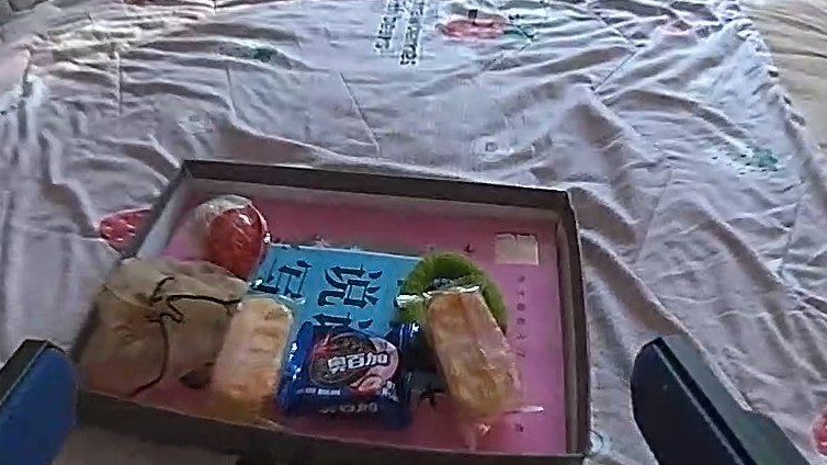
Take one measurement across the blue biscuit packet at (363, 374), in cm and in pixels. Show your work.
Physical span ~ 7.2 cm
Edge pixels: (284, 371), (409, 377)
Span in the image = sqrt((409 - 284)**2 + (377 - 371)**2) = 125 px
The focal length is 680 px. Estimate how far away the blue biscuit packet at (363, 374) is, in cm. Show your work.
Distance from the camera = focal length * physical span / span in the image = 680 * 7.2 / 125 = 39.2 cm
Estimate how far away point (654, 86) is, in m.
0.648
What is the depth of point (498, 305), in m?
0.418
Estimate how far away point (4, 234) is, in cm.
50.0
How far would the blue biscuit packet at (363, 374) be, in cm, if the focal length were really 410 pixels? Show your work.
Distance from the camera = focal length * physical span / span in the image = 410 * 7.2 / 125 = 23.6 cm
